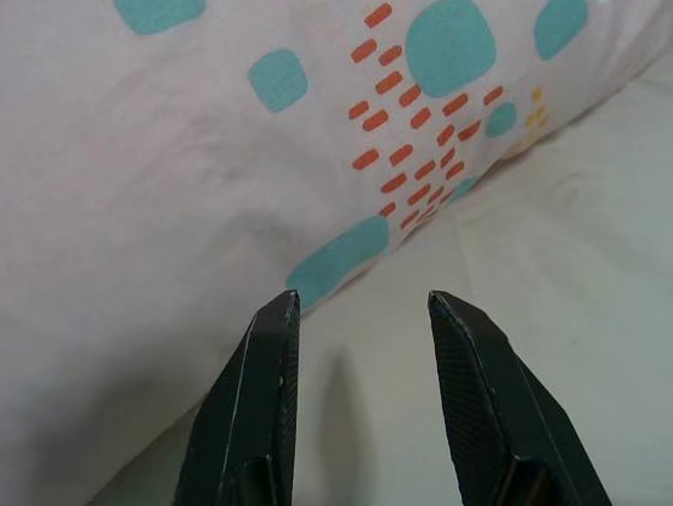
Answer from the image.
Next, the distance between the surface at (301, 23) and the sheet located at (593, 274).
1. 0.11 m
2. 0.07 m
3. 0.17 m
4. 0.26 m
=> 3.
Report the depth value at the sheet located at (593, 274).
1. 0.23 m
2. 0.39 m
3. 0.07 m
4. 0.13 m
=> 1.
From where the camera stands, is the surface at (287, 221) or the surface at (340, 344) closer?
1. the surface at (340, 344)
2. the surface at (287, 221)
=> 2.
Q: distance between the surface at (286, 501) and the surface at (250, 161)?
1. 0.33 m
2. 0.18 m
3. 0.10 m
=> 3.
